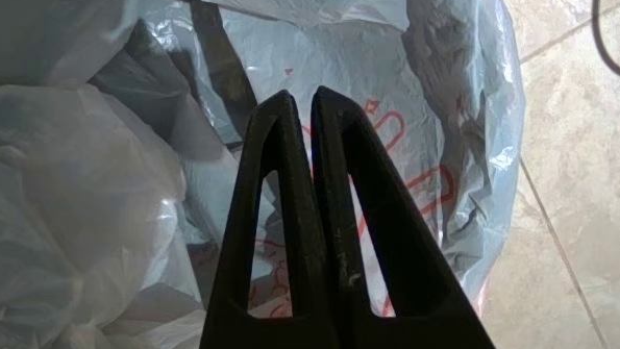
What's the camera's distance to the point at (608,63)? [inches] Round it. About 22 inches.
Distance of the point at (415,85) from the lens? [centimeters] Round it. 29 centimeters, roughly.
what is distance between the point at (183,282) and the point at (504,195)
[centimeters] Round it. 16 centimeters or so.
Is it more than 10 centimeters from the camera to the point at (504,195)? Yes.
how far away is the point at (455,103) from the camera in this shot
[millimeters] Roughly 265 millimeters.
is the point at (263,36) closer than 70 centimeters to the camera Yes.
